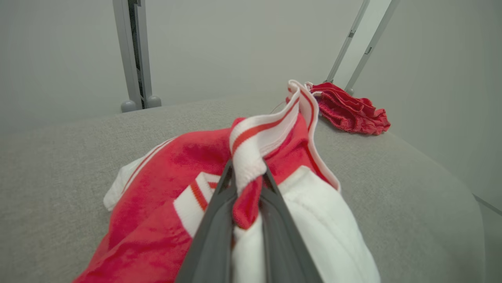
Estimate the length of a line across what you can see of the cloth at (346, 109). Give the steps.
Actual span ≈ 6.3 cm
Edge pixels: (338, 128), (352, 96)
Apparent span = √((352 - 338)² + (128 - 96)²) = 35 px
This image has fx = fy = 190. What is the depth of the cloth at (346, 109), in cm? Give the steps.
Distance = focal length × actual span / apparent span = 190 × 6.3 / 35 = 34.2 cm
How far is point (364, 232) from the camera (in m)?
0.204
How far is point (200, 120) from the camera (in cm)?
29.8
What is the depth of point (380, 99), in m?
0.755
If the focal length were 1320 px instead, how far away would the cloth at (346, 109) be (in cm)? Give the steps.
Distance = focal length × actual span / apparent span = 1320 × 6.3 / 35 = 237.6 cm
